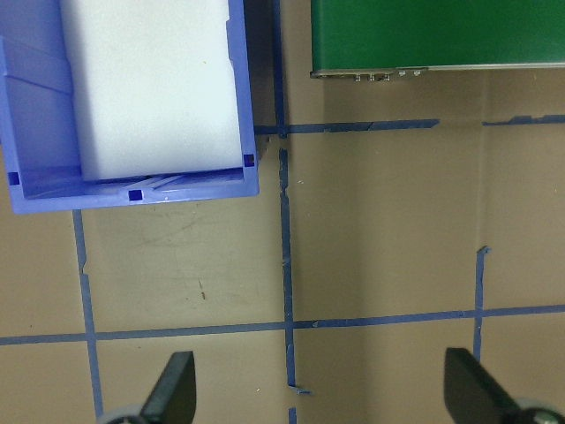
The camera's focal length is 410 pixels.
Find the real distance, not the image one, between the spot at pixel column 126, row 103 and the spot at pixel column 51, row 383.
362 millimetres.
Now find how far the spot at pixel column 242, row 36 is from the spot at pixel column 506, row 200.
361 millimetres.
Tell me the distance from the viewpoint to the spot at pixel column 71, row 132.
428 millimetres.
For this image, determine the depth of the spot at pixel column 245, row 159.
349 millimetres.
